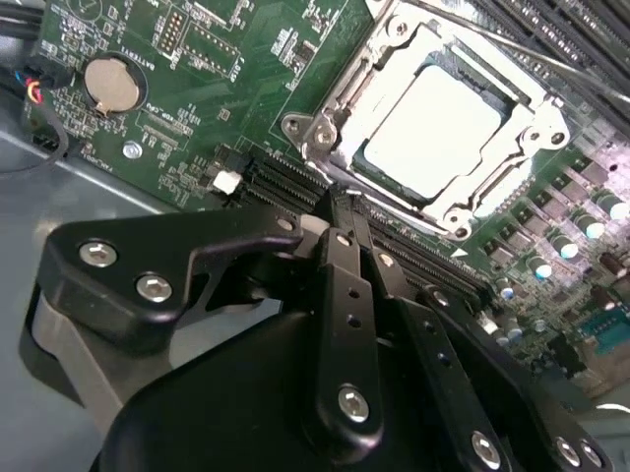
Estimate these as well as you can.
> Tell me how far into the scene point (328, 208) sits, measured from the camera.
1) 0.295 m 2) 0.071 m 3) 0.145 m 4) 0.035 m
3
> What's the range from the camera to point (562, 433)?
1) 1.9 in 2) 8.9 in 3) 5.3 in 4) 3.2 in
4
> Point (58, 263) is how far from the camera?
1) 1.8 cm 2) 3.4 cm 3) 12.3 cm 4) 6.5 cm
4
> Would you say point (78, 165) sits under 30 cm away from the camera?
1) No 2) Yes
2
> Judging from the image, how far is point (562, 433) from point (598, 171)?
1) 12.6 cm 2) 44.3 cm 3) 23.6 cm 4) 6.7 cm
1
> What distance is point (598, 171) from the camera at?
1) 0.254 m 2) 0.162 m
2
